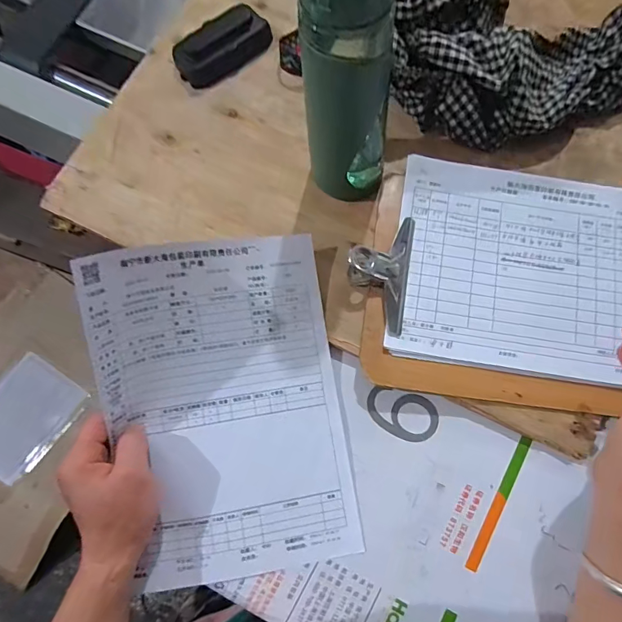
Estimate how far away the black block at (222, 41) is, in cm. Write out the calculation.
Edge pixels: (181, 78), (265, 19)
Physical span ≈ 11.1 cm
Span in pixels = √((265 − 181)² + (78 − 19)²) = 103 px
Focal length ≈ 410 px
Depth = focal length × physical span / span in pixels = 410 × 11.1 / 103 = 44.2 cm
